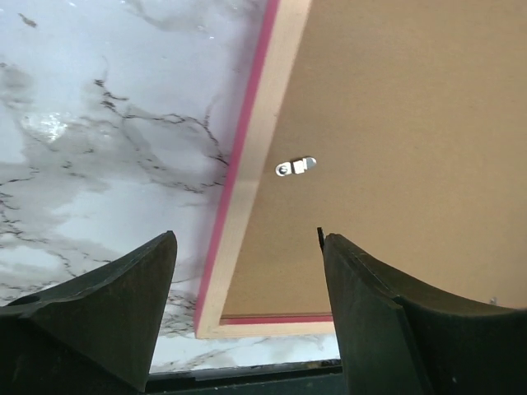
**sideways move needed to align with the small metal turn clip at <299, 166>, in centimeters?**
Right 2.6 centimeters

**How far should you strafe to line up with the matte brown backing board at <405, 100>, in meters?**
Right 0.090 meters

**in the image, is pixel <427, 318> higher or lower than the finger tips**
Lower

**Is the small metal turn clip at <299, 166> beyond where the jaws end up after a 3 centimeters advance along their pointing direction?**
Yes

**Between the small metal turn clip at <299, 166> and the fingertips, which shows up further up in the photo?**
The small metal turn clip at <299, 166>

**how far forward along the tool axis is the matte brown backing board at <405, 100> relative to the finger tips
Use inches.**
3.5 inches

